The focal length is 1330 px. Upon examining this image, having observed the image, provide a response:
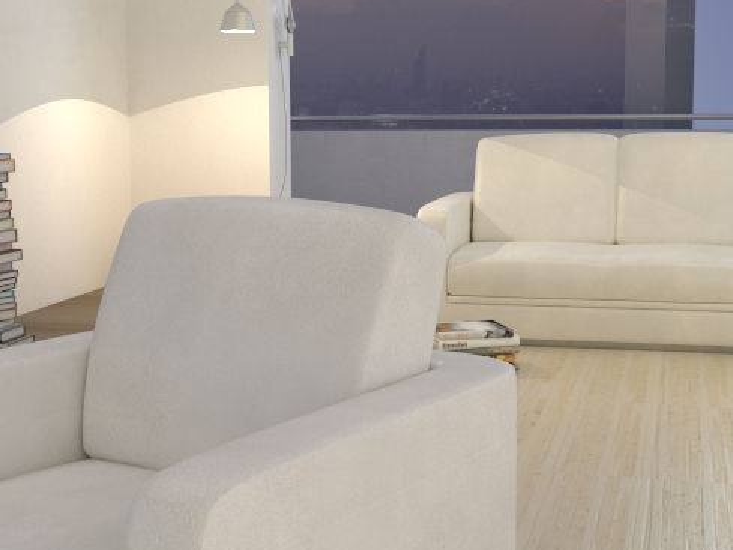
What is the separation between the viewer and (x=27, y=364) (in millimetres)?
2368

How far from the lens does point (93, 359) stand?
2.45m

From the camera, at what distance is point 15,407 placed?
2347 mm

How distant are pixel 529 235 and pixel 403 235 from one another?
3.86 m

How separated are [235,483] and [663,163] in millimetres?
4580

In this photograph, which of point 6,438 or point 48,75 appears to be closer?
point 6,438

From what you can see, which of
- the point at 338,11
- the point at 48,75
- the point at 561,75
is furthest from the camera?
the point at 561,75

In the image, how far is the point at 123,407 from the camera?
7.83 feet

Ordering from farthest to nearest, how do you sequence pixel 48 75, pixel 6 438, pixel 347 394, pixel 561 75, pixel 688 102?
1. pixel 561 75
2. pixel 688 102
3. pixel 48 75
4. pixel 6 438
5. pixel 347 394

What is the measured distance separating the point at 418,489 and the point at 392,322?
303 mm

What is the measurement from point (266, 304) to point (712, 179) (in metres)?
3.99

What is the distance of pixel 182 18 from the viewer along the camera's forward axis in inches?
247

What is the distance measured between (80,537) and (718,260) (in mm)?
3853

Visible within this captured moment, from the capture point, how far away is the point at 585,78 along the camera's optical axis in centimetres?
1468

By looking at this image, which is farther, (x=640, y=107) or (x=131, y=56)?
(x=640, y=107)

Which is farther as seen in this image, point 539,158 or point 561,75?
point 561,75

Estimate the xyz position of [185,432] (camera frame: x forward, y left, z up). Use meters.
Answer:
(2.30, 0.31, -0.27)

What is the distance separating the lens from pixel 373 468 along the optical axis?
1883mm

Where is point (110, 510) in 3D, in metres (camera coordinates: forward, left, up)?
(2.09, 0.40, -0.37)

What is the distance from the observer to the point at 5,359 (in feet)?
7.72

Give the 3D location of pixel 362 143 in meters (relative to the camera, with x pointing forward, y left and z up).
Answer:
(9.94, 0.03, 0.98)

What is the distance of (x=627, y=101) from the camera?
8.39 m

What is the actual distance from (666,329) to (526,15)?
9.38 meters
